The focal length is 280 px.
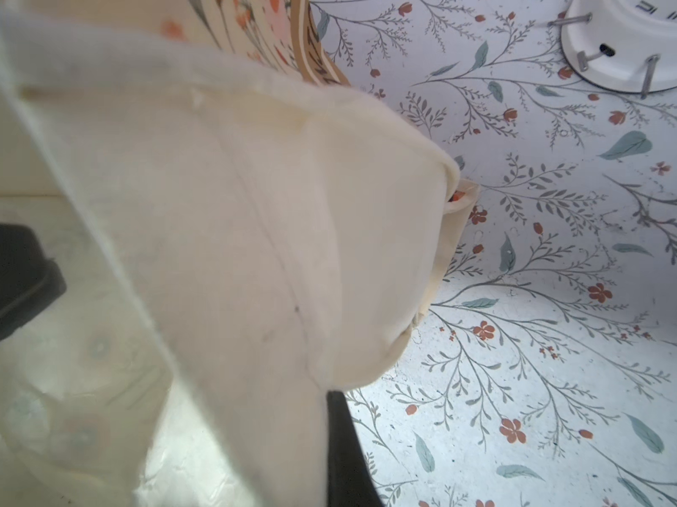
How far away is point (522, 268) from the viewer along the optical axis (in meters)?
0.252

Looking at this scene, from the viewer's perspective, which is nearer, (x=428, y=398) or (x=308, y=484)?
(x=308, y=484)

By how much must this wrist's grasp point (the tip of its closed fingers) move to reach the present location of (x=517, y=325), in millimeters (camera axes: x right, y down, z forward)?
(154, 7, 152)

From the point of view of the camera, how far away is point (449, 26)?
0.300 metres

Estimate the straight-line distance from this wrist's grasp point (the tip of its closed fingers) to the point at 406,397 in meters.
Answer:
0.195

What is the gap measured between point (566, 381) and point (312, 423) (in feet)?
0.808

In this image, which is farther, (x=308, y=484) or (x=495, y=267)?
(x=495, y=267)

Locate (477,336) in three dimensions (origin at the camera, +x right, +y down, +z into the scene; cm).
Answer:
(11.9, 6.7, 25.5)

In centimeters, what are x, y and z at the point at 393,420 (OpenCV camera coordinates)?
(4.9, 14.2, 26.4)

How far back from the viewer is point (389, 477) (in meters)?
0.259

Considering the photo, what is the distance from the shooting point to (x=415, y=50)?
307 millimetres

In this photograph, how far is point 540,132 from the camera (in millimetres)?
262

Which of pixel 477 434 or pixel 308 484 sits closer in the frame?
pixel 308 484

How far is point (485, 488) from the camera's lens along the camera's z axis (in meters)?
0.238

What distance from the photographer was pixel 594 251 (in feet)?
0.786

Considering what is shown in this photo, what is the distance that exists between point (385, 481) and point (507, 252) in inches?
8.62

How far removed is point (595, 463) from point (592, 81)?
0.285 metres

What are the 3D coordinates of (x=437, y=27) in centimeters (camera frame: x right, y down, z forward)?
(10.4, -22.5, 30.4)

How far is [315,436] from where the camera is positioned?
74mm

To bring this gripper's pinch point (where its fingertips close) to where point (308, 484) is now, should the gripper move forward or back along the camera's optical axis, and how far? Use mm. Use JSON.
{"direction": "back", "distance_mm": 35}

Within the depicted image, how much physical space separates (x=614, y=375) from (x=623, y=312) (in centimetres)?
4.5

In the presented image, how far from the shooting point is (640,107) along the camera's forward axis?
0.803 ft

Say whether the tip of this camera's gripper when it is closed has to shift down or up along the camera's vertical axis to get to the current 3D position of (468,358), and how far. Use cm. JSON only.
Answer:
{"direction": "down", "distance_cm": 3.5}

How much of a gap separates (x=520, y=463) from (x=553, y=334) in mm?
98

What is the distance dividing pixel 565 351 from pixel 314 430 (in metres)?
0.247
